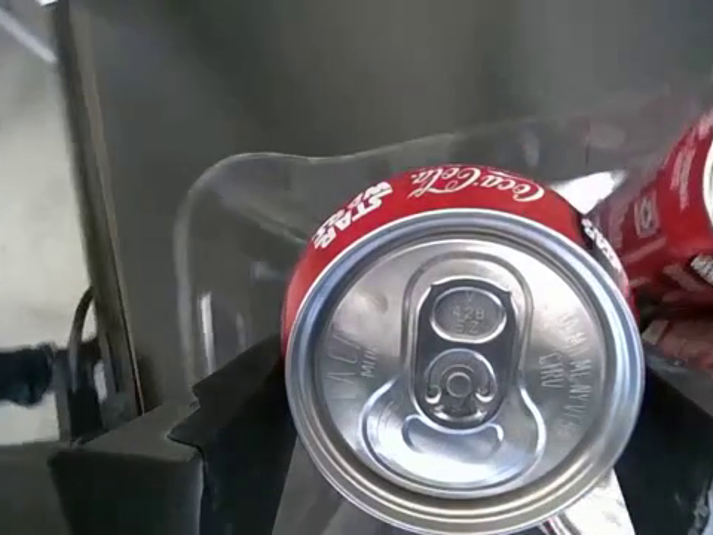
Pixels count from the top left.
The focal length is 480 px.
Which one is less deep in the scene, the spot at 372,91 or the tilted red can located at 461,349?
the tilted red can located at 461,349
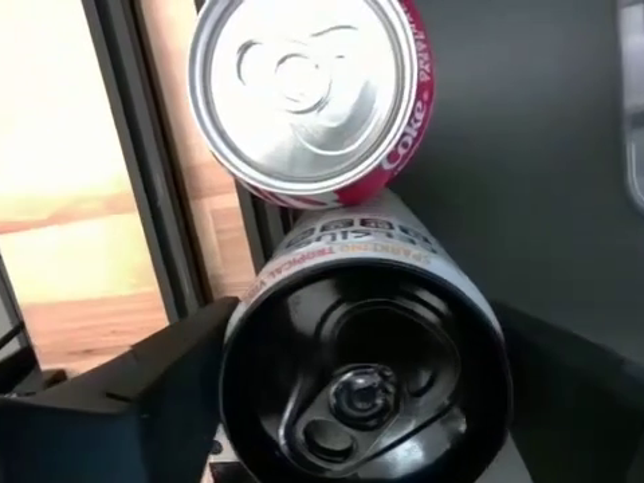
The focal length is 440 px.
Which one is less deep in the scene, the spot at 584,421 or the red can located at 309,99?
the spot at 584,421
